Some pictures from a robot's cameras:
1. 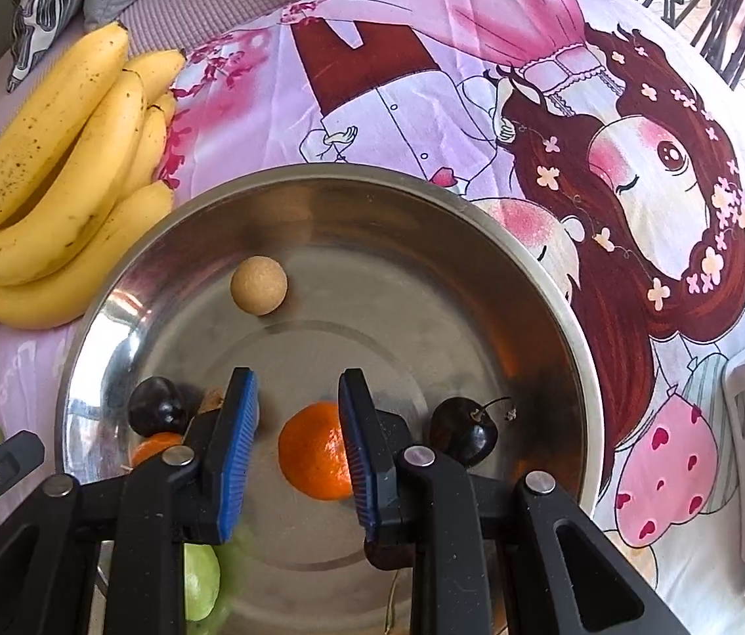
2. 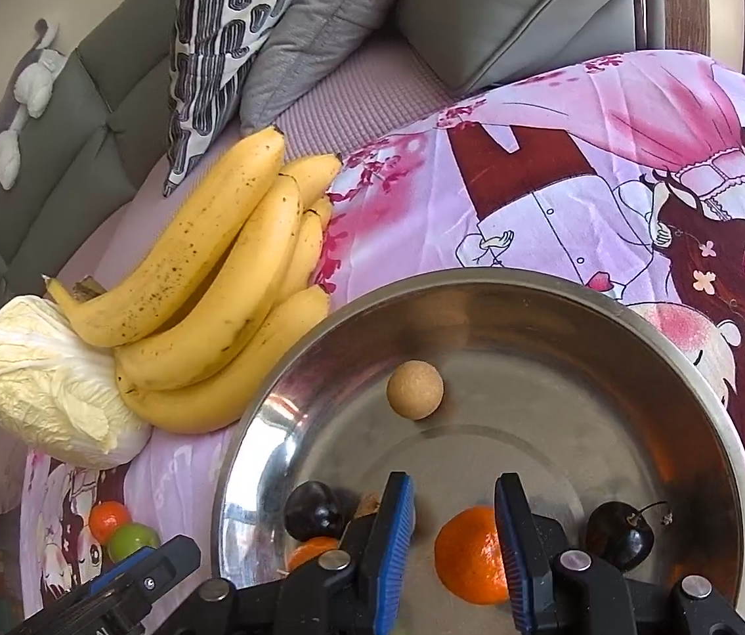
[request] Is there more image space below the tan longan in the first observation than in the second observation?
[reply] Yes
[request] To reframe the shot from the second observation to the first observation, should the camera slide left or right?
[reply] Right
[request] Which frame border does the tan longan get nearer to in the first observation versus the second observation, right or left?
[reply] Left
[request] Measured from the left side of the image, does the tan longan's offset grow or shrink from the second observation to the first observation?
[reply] Shrink
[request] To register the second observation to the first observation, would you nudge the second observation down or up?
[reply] Up
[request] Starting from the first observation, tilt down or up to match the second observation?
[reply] Up
